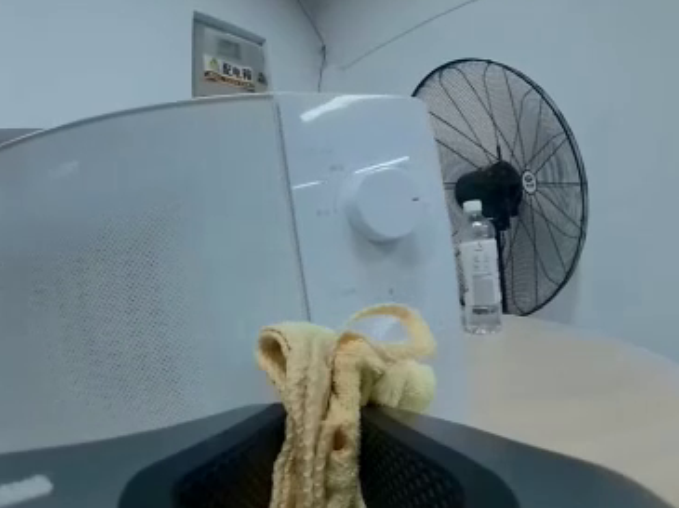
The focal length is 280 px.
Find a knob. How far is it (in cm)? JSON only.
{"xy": [387, 201], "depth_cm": 13.7}
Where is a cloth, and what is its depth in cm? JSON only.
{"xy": [330, 389], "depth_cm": 9.1}
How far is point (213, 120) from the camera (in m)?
0.128
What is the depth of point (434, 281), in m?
0.153
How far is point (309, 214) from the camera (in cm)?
13.9
